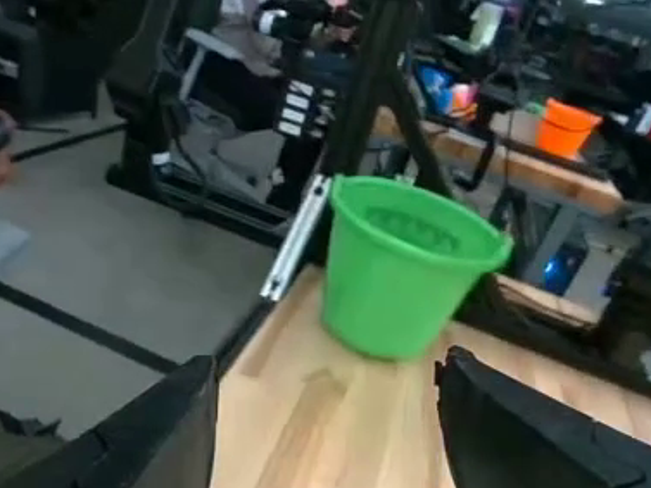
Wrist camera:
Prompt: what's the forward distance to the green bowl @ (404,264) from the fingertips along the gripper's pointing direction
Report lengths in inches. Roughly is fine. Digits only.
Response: 13

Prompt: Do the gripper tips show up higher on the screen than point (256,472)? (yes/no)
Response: Yes.

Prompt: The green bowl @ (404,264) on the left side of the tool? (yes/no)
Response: No.

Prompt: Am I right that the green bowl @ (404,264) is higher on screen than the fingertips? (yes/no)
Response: Yes.

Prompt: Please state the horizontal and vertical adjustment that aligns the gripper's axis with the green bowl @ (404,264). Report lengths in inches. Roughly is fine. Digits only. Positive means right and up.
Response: (3, -3)

